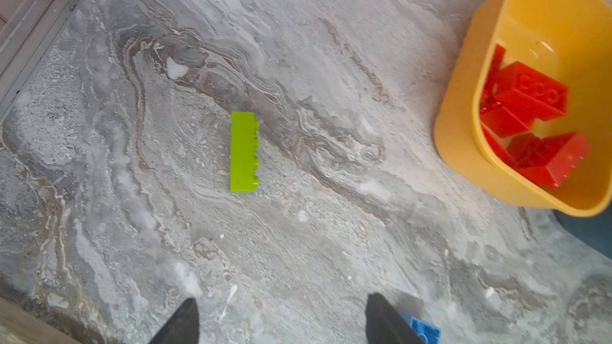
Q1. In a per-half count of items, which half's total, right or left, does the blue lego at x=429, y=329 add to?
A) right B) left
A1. A

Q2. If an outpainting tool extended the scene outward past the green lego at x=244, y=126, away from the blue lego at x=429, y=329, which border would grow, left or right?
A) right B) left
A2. B

